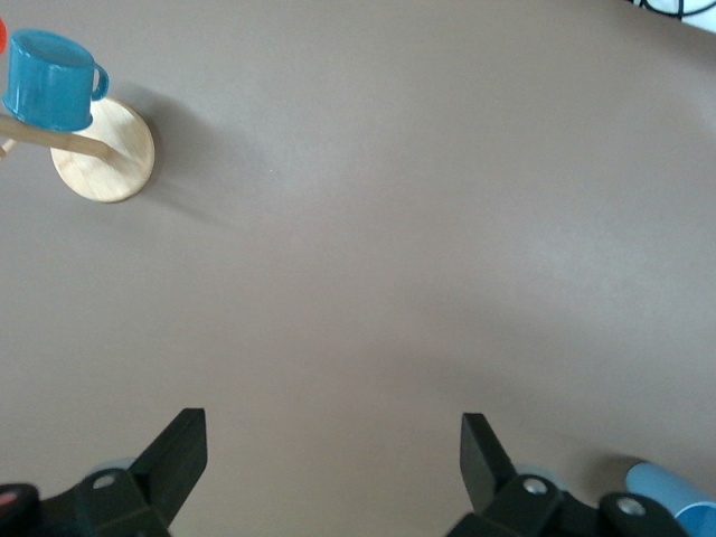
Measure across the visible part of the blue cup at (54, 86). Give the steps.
True span ≈ 8.8 cm
Edges: (45, 128), (65, 39)
Apparent span = √((65 − 45)² + (128 − 39)²) = 91 px
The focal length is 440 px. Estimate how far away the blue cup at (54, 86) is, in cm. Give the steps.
Distance = focal length × true span ÷ apparent span = 440 × 8.8 ÷ 91 = 42.5 cm
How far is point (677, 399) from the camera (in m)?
0.591
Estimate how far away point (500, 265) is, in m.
0.571
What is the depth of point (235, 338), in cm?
59.2
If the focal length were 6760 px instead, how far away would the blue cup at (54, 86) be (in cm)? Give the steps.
Distance = focal length × true span ÷ apparent span = 6760 × 8.8 ÷ 91 = 653.7 cm
